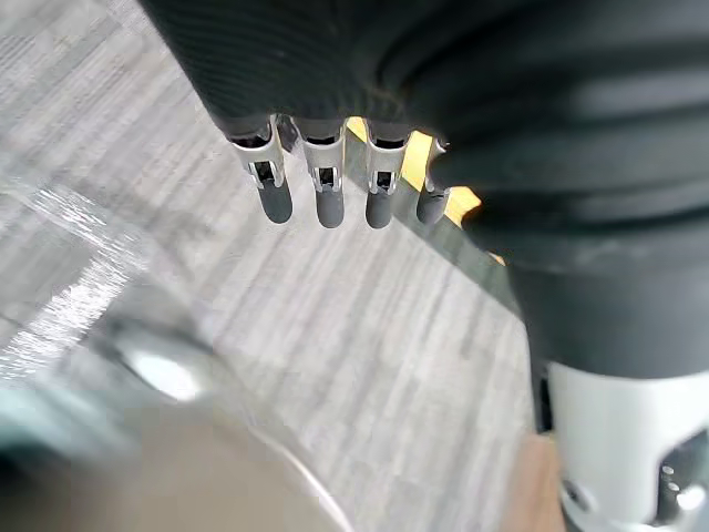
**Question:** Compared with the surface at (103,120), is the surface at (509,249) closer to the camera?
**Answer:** yes

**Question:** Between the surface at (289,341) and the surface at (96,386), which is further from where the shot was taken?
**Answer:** the surface at (289,341)

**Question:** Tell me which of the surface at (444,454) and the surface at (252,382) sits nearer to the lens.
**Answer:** the surface at (252,382)

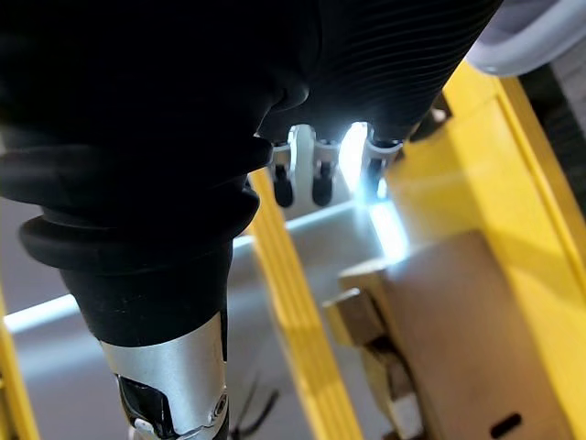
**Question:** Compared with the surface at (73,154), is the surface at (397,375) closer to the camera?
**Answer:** no

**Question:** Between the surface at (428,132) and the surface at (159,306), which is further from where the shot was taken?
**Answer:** the surface at (428,132)

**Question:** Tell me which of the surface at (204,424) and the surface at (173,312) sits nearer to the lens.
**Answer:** the surface at (173,312)

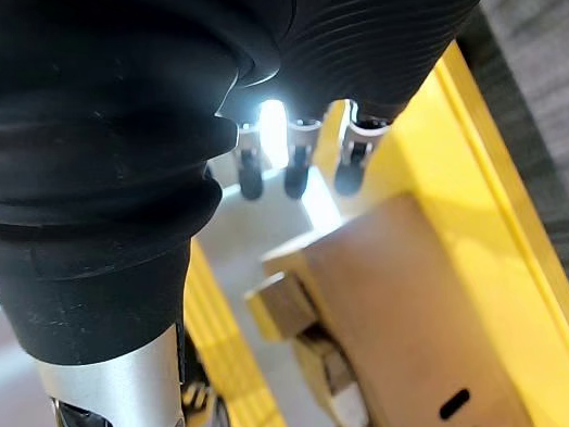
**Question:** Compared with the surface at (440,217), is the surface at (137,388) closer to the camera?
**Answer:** yes

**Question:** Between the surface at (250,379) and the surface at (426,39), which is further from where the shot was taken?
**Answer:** the surface at (250,379)

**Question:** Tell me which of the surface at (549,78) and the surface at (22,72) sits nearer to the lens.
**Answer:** the surface at (22,72)

